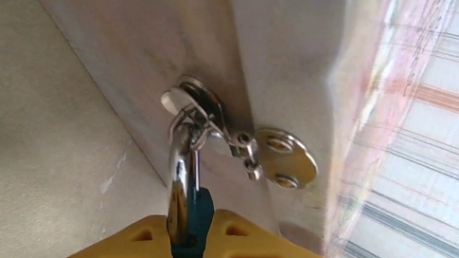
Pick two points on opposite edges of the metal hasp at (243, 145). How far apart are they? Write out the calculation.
True size ≈ 3.8 cm
Opposite edges: (161, 98), (307, 182)
Size in the image = sqrt((307 - 161)^2 + (182 - 98)^2) = 168 px
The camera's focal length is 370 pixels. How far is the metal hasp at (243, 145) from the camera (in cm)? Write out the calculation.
Depth = focal length * true size / size in the image = 370 * 3.8 / 168 = 8.4 cm
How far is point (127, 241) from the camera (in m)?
0.078
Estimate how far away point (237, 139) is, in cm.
7.9
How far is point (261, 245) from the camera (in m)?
0.074
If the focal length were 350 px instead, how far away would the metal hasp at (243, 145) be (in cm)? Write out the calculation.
Depth = focal length * true size / size in the image = 350 * 3.8 / 168 = 7.9 cm
